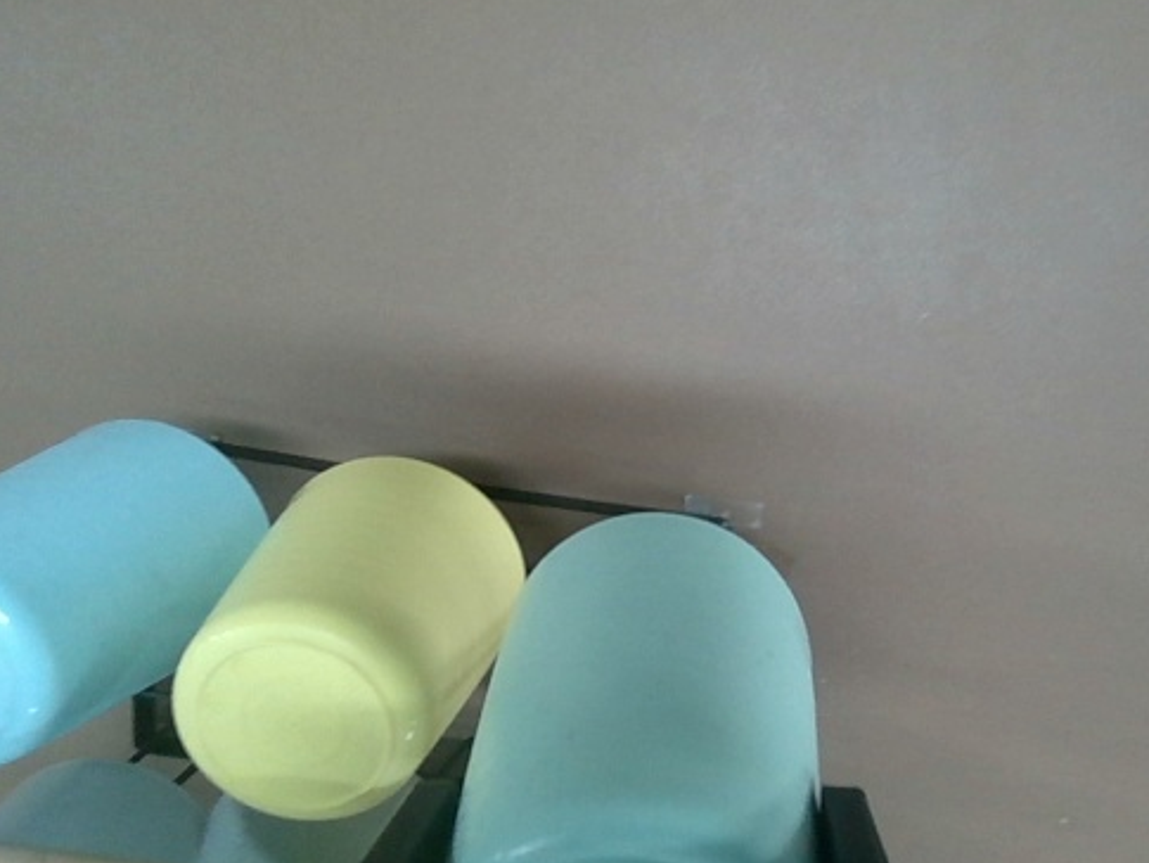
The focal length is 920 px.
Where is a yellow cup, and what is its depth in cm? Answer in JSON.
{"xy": [344, 662], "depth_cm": 20.1}
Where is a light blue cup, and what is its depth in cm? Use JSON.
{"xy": [74, 577], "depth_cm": 21.6}
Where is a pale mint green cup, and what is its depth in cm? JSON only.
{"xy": [628, 733], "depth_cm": 13.5}
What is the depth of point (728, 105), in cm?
32.4
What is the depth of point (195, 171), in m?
0.330
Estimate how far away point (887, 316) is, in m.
0.339
